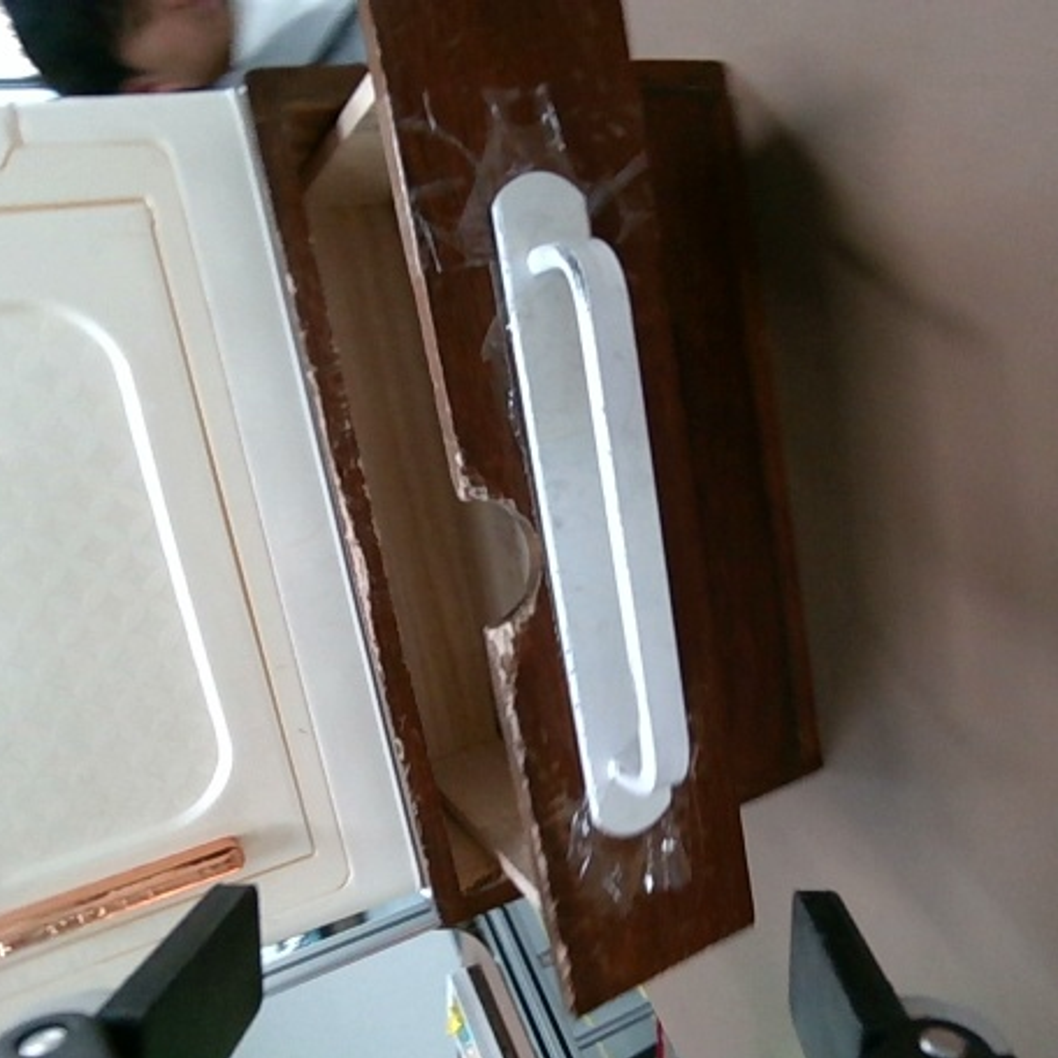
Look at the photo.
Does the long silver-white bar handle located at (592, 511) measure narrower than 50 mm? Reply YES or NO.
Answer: YES.
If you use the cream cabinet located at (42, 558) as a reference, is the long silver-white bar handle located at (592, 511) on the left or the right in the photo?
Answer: Right.
